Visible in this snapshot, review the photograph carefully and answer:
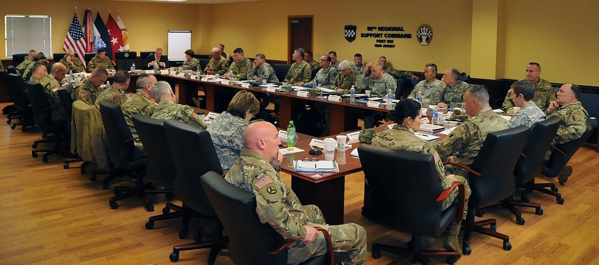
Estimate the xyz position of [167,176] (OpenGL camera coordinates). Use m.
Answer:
(-0.98, -0.33, -4.13)

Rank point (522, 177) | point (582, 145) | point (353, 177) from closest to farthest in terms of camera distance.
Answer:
point (522, 177) < point (353, 177) < point (582, 145)

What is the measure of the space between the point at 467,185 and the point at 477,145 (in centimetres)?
33

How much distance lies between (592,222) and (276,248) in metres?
3.29

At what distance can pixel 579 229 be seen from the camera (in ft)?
14.9

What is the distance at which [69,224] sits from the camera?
14.9 feet

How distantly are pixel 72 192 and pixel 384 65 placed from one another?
7.25 metres

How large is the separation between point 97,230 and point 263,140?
2.24 m

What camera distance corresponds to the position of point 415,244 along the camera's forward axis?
372 cm

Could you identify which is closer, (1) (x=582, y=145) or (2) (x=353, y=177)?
(2) (x=353, y=177)

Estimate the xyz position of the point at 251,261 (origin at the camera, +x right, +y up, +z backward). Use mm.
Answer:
(-229, -618, -2684)

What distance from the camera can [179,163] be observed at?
376 centimetres

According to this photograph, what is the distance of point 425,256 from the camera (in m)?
3.78

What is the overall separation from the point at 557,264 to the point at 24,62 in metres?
9.76

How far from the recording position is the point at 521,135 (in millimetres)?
3791

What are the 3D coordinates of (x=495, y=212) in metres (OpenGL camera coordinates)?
(1.73, -0.71, -4.94)

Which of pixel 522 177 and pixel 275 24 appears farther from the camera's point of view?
pixel 275 24

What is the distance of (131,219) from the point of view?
15.4ft

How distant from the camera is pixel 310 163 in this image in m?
3.77

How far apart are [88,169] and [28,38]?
9353 millimetres

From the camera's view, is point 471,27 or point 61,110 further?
point 471,27

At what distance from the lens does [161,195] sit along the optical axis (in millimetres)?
5395

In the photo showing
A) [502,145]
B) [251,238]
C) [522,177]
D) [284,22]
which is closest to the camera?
[251,238]
